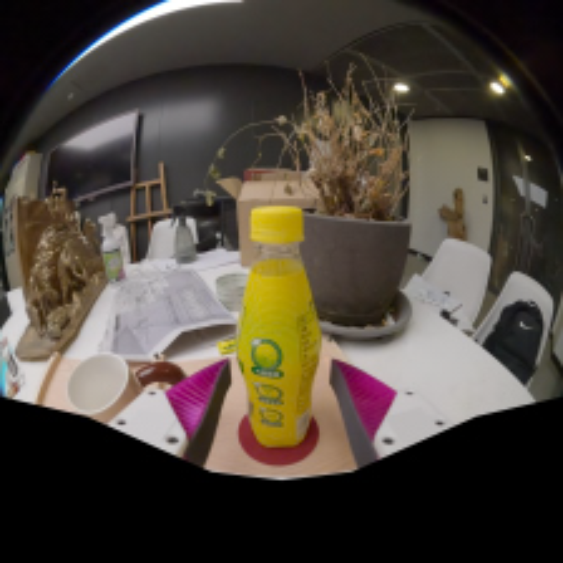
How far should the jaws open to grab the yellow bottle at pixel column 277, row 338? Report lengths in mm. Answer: 47mm
